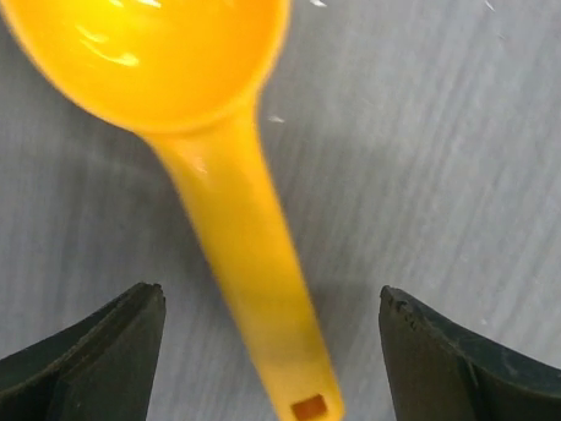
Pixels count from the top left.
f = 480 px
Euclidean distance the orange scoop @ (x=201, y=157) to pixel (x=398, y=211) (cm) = 7
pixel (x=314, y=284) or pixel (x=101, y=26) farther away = pixel (x=314, y=284)
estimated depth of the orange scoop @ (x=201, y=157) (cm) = 11
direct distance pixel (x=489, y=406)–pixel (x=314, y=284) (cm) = 9
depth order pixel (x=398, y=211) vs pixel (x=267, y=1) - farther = pixel (x=398, y=211)
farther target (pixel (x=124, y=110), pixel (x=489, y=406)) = pixel (x=124, y=110)
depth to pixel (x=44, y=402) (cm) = 7
